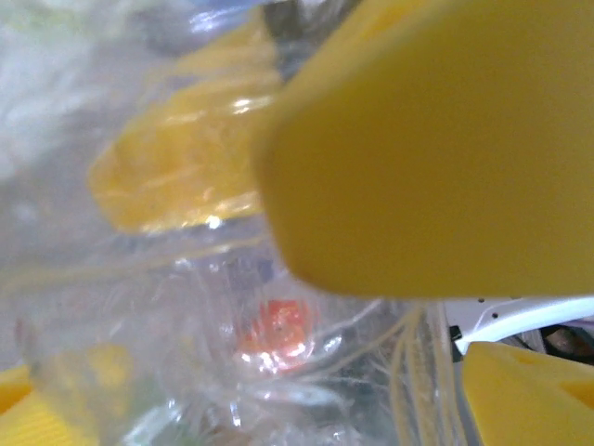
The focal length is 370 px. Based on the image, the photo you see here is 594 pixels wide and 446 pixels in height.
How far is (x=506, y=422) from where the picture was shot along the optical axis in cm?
7.6

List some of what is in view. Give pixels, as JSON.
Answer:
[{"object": "clear bottle", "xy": [278, 353]}]

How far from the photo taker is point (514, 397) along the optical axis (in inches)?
2.87

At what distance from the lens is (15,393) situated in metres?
0.070

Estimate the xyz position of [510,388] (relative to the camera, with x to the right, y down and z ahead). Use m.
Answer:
(0.045, 0.034, 0.074)

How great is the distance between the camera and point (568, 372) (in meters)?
0.073

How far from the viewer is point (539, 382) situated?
6.8 cm

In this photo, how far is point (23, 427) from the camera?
0.196 ft

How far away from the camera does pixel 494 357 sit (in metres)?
0.080

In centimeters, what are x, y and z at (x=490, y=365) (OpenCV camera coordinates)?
(4.5, 3.2, 8.1)

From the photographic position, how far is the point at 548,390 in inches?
2.55
